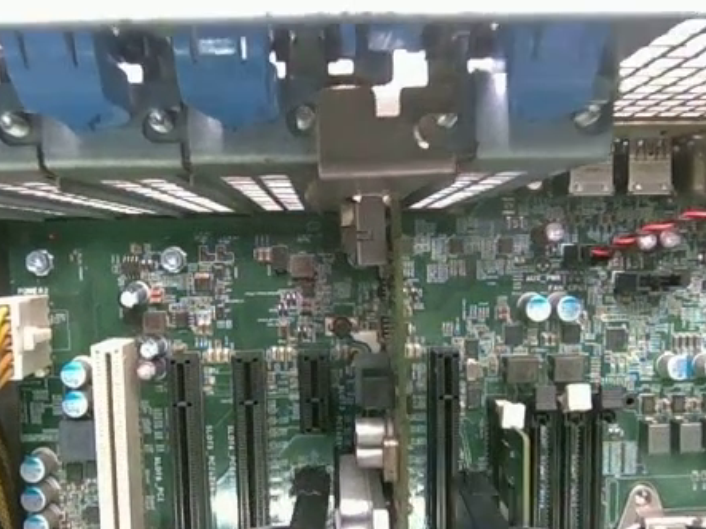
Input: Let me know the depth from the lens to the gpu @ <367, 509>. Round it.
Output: Around 0.14 m.
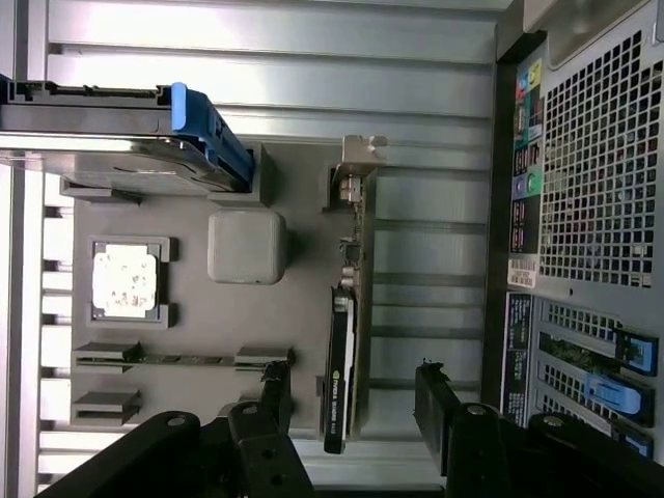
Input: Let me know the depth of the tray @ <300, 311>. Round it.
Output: Around 0.30 m.
